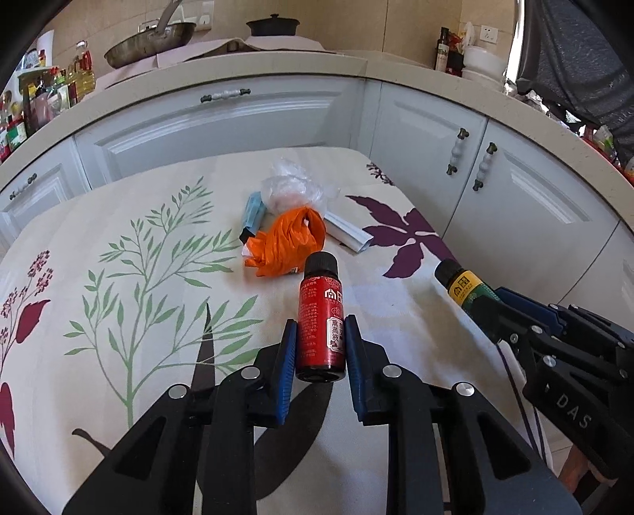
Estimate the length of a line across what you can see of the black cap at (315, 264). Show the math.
Real span ≈ 1.8 cm
Opposite edges: (304, 264), (336, 264)
Span in pixels = 336 - 304 = 32 px
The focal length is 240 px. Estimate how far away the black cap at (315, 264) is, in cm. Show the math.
Distance = focal length × real span / span in pixels = 240 × 1.8 / 32 = 13.5 cm
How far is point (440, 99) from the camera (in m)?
0.408
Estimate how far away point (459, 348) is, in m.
0.139
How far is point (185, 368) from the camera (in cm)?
11.9
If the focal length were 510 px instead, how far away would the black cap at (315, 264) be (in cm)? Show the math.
Distance = focal length × real span / span in pixels = 510 × 1.8 / 32 = 28.7 cm
